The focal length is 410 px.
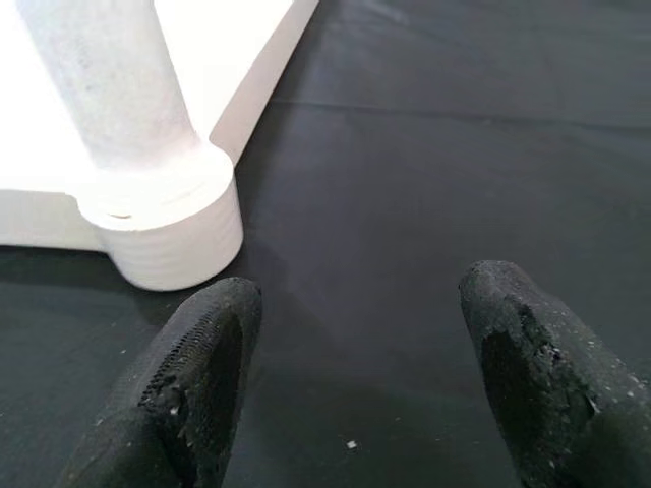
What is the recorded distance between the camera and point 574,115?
0.284 meters

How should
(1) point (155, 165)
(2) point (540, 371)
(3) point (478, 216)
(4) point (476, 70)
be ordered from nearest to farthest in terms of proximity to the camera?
1. (2) point (540, 371)
2. (1) point (155, 165)
3. (3) point (478, 216)
4. (4) point (476, 70)

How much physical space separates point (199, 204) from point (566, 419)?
0.129 m

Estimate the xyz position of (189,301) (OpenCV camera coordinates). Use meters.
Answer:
(-0.027, 0.012, 0.083)

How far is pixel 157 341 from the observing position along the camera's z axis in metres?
0.070

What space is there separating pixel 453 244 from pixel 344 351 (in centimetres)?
7.9

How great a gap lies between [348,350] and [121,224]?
0.094 meters

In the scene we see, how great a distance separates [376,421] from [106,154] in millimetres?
129

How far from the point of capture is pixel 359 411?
138 mm

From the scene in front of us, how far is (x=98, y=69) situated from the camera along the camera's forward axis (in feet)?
0.398

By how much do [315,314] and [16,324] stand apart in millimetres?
122

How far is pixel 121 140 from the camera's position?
0.459ft

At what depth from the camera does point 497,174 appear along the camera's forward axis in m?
0.236

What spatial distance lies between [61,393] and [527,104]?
32.1 centimetres

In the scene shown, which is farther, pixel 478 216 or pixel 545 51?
pixel 545 51

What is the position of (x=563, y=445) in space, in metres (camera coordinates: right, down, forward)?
(0.036, 0.031, 0.062)

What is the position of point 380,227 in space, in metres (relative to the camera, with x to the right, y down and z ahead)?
(0.028, -0.006, 0.205)

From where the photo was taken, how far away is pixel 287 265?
18.8 cm

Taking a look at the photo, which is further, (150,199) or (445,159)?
(445,159)

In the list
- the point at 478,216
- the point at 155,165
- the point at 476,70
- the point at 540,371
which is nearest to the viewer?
the point at 540,371

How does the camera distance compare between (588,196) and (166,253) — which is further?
(588,196)

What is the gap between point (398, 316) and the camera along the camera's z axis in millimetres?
166

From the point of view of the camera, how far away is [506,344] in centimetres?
7.5
